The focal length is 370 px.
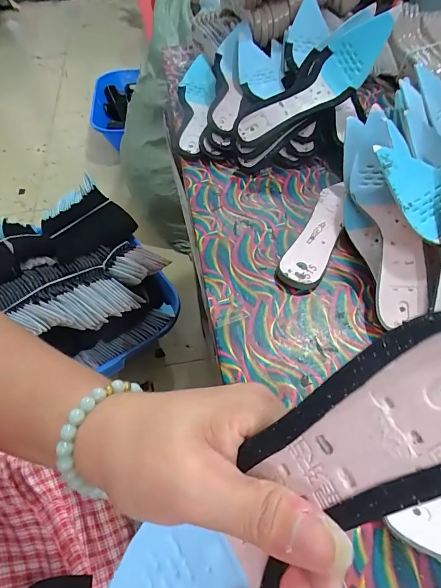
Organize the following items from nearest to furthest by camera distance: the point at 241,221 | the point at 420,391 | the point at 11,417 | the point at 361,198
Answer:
1. the point at 420,391
2. the point at 11,417
3. the point at 361,198
4. the point at 241,221

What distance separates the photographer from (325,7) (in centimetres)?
64.8

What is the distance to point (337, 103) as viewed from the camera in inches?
19.28

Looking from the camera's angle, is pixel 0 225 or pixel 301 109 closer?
pixel 301 109

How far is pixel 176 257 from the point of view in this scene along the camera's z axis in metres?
1.368

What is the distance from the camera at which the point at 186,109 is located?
0.604 meters

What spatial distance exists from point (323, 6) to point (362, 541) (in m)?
0.782

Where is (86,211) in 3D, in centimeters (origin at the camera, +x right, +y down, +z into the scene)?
(-40.7, -25.2, 113.5)

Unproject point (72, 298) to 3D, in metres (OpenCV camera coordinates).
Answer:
(-0.349, 0.010, 0.881)

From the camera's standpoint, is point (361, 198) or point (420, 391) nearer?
point (420, 391)

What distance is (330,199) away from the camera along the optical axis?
43.6 cm

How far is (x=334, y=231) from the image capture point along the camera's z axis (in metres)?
0.417

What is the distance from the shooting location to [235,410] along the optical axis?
0.508ft

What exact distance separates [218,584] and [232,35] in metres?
0.707

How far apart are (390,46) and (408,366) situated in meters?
0.706

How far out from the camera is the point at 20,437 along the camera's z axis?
20.2 cm

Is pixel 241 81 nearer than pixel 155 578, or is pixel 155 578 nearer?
pixel 155 578

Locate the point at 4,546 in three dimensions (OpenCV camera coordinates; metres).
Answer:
(-0.152, 0.177, 0.261)

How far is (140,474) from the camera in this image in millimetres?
145

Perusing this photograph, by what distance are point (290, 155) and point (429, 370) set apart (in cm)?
44.9

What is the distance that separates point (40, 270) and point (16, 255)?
0.128 metres

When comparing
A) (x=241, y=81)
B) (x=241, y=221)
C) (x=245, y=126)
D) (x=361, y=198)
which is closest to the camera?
(x=361, y=198)

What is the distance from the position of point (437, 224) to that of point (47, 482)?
1.395ft
